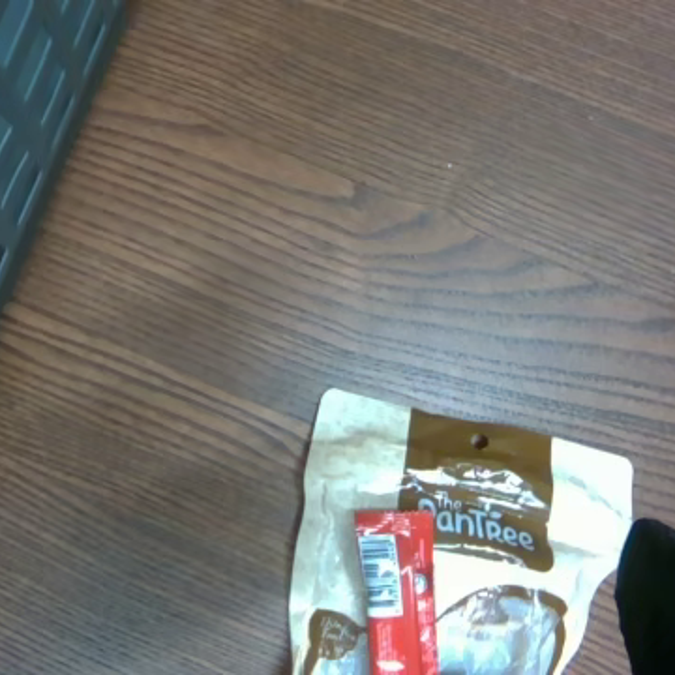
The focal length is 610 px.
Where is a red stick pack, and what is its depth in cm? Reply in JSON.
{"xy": [392, 531], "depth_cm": 26.1}
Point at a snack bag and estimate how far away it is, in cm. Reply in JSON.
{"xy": [527, 495], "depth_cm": 27.7}
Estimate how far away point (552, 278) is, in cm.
30.8
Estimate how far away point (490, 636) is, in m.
0.265
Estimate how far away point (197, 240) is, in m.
0.304
